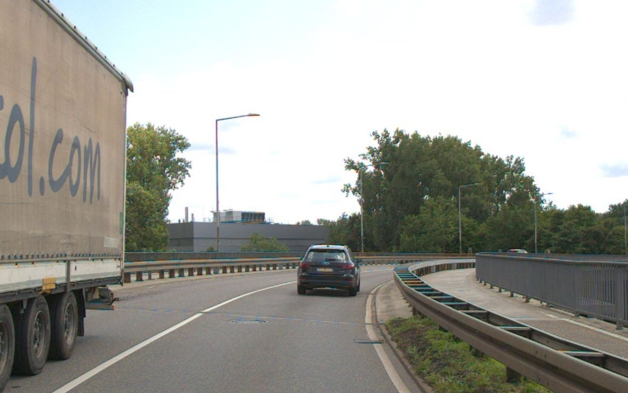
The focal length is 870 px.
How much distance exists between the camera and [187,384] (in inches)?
379

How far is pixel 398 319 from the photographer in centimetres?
1608

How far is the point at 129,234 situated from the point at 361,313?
21.7 ft

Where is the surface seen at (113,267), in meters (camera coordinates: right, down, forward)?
(-3.01, 1.01, 12.88)

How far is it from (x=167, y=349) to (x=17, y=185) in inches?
191

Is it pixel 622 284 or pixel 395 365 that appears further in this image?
pixel 622 284

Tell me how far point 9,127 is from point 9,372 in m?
2.35

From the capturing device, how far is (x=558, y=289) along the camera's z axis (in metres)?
17.5

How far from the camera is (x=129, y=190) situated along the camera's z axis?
46.3 feet

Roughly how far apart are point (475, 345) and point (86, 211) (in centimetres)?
528

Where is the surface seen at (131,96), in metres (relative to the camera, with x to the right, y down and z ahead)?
(-3.02, -1.57, 14.33)

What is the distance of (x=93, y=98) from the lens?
1175cm

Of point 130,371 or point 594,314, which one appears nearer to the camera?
point 130,371

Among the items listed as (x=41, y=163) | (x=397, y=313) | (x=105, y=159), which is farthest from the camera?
(x=397, y=313)

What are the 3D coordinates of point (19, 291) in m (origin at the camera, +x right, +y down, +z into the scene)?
(-2.94, 0.90, 8.49)

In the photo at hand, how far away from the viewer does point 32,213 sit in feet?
29.1

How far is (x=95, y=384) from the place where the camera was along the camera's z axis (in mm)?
9508

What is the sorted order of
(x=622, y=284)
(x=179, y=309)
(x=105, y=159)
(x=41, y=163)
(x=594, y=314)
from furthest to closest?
(x=179, y=309)
(x=594, y=314)
(x=622, y=284)
(x=105, y=159)
(x=41, y=163)

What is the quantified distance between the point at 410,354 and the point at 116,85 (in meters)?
5.87

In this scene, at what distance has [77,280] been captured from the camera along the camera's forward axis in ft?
35.3

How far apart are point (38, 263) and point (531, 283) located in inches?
540

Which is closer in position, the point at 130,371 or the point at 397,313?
the point at 130,371

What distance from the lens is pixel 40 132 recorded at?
364 inches
